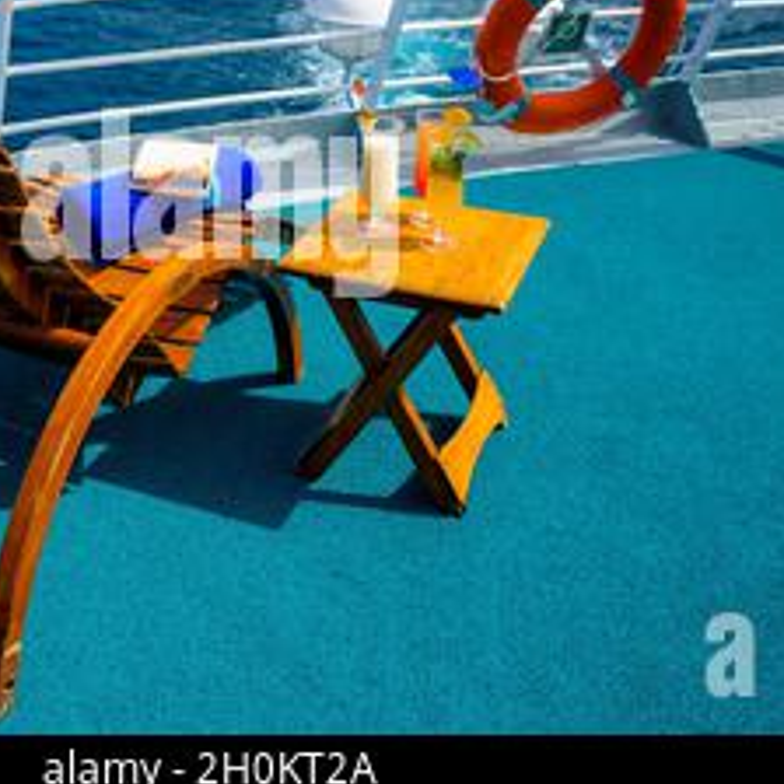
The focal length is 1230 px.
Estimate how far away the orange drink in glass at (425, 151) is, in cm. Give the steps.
Edge pixels: (431, 114), (421, 198)
Physical span ~ 17.1 cm
Apparent span = sqrt((431 - 421)**2 + (198 - 114)**2) = 85 px
Distance from the camera = focal length * physical span / apparent span = 1230 * 17.1 / 85 = 247.4 cm
